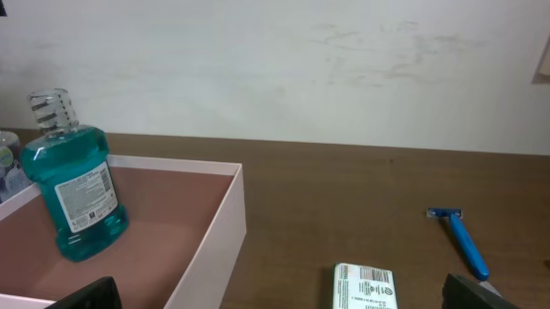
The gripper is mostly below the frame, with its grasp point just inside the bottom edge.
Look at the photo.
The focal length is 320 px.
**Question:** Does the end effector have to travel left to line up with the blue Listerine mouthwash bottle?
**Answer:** yep

